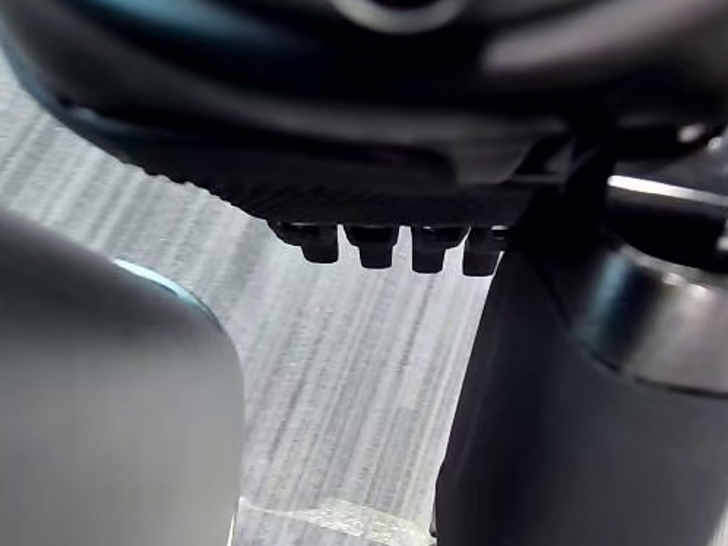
Operator: what's the real distance the point at (477,473) to the point at (50,177)
[centimetres] Leave out the unit.
Robot: 57.1
Operator: Give the depth of the point at (348,464) relative to the camera. [centimetres] Leave out the unit.
Robot: 55.5
Operator: Is the point at (135,101) or the point at (239,252) the nearer one?
Robot: point at (135,101)
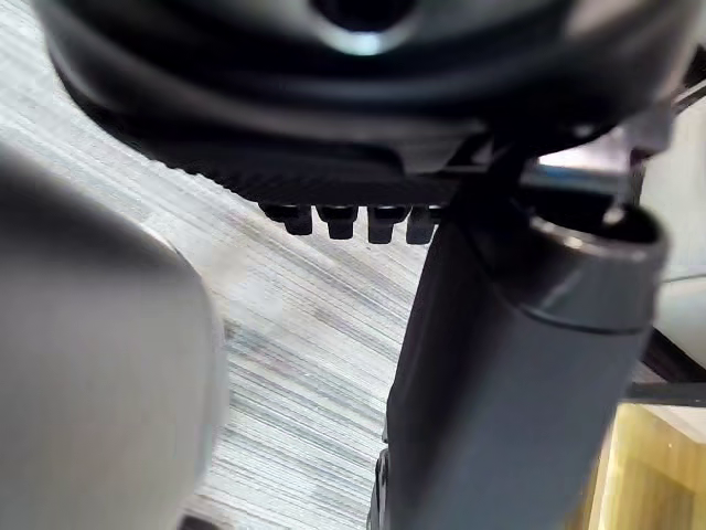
Operator: what's the real distance the point at (425,498) to the point at (318,197)
[centimetres] Leave out the unit.
Robot: 6.0
Operator: Give the depth of the point at (425,498) relative to the camera. [centimetres] Leave out the unit.
Robot: 5.4
Operator: Is the point at (318,197) or the point at (141,186) the nearer one?
Robot: point at (318,197)
